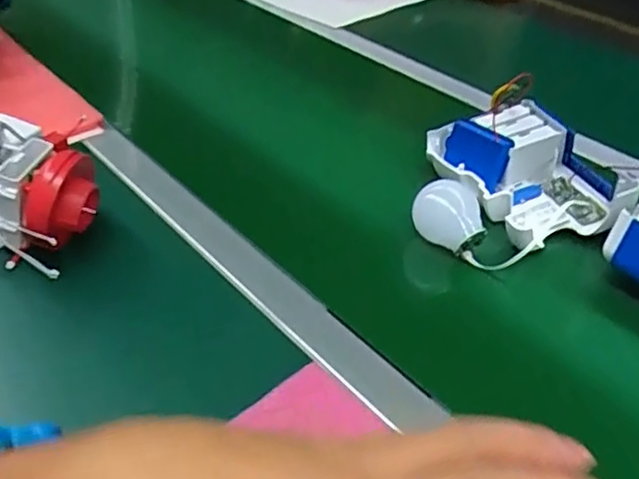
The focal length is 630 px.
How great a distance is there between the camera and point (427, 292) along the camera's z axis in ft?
2.061

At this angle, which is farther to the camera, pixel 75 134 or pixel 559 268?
pixel 75 134

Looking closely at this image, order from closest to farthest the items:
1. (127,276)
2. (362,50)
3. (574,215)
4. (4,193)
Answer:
(4,193) → (127,276) → (574,215) → (362,50)

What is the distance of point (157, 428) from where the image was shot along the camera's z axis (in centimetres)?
22.8

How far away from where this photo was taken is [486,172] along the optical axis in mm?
633

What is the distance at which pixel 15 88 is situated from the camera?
0.781 metres

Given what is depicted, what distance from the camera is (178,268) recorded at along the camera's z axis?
0.559m

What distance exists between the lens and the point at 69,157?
1.701 ft

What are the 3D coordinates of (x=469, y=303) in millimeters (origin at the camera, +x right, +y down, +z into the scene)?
(145, 62, 620)

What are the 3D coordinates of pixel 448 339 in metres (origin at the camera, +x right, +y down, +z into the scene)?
(0.131, 0.101, 0.650)

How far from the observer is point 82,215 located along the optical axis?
54.8cm

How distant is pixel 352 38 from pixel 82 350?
29.51 inches

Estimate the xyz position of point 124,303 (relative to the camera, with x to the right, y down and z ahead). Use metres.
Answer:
(-0.172, 0.056, 0.553)

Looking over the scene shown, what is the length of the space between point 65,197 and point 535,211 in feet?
1.427

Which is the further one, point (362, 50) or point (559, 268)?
point (362, 50)

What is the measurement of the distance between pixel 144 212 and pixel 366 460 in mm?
422

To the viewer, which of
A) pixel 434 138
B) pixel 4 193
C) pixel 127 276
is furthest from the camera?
pixel 434 138

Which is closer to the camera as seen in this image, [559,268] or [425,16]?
[559,268]

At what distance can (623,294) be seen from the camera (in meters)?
0.573

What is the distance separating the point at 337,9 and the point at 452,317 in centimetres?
70.0

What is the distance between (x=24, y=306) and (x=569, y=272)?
0.487m

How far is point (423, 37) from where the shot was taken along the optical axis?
126.8cm

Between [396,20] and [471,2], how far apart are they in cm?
21.8
